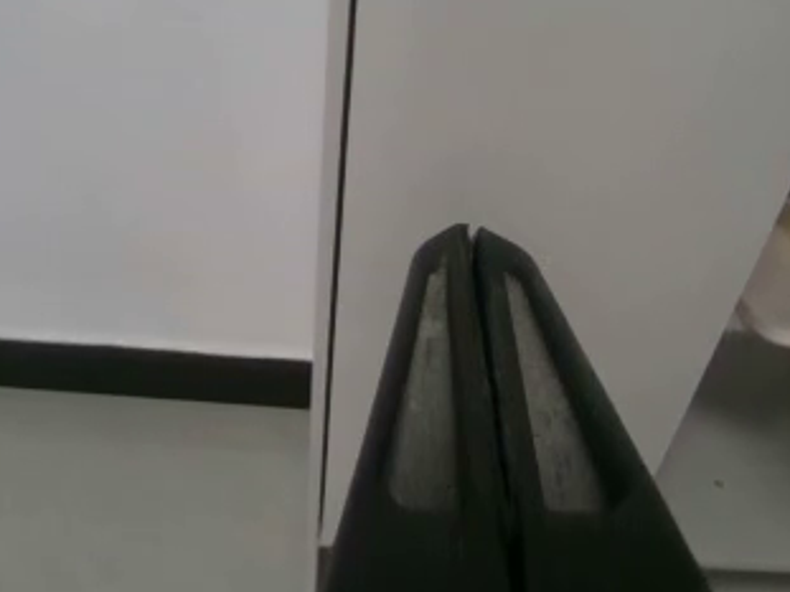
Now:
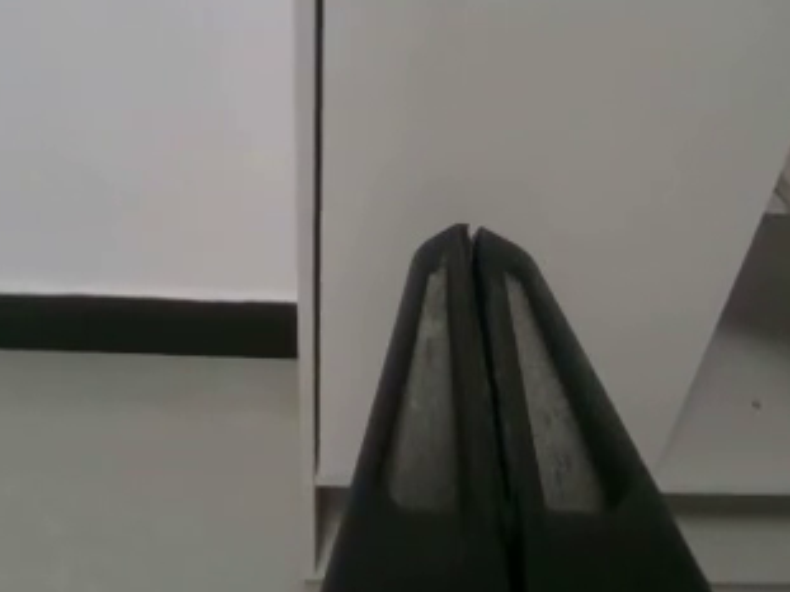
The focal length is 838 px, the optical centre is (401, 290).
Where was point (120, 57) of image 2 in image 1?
[159, 146]
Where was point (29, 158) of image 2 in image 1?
[70, 228]
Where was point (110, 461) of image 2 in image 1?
[131, 502]
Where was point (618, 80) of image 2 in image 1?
[593, 244]
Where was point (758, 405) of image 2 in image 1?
[721, 483]
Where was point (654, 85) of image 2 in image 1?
[624, 248]
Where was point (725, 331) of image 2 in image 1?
[696, 410]
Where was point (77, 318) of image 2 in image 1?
[105, 367]
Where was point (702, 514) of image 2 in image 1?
hidden
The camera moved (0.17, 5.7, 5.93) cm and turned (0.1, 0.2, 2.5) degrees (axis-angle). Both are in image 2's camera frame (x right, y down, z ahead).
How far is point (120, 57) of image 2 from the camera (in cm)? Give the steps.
Same point in image 1: (159, 146)
Lens distortion: small
Corrected for the turn = (159, 146) rotated by (-0.1, -0.2, -2.5) degrees = (150, 158)
Disparity in y = 158 - 57 = 101 px
Pixels from centre = 158 - 290 = -132 px
Depth = (focal length × move down - pixels from centre × move ahead) / disparity = (838 × 5.7 - (-132) × 5.93) / 101 = (4776.6 - (-782.76)) / 101 = 5559.36 / 101 = 55.0 cm
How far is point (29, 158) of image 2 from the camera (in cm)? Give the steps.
Same point in image 1: (70, 228)
Lens distortion: small
Corrected for the turn = (70, 228) rotated by (-0.1, -0.2, -2.5) degrees = (64, 244)
Disparity in y = 244 - 158 = 86 px
Pixels from centre = 244 - 290 = -46 px
Depth = (focal length × move down - pixels from centre × move ahead) / disparity = (838 × 5.7 - (-46) × 5.93) / 86 = (4776.6 - (-272.78)) / 86 = 5049.38 / 86 = 58.7 cm
